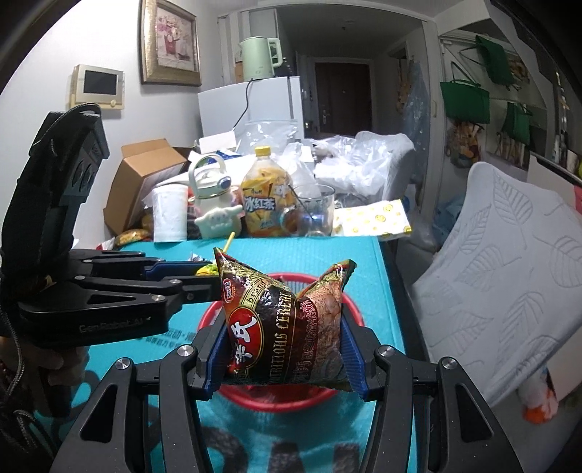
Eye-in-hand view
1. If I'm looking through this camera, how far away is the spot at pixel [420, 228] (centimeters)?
Roughly 163.0 centimeters from the viewpoint.
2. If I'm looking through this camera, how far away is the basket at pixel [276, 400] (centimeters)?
Roughly 15.6 centimeters from the viewpoint.
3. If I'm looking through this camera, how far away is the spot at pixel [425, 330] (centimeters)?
Roughly 44.1 centimeters from the viewpoint.
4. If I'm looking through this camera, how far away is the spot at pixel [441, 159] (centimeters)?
Roughly 142.7 centimeters from the viewpoint.
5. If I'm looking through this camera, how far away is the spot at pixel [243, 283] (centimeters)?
Roughly 9.4 centimeters from the viewpoint.
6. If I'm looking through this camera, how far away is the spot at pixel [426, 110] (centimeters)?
Roughly 137.3 centimeters from the viewpoint.
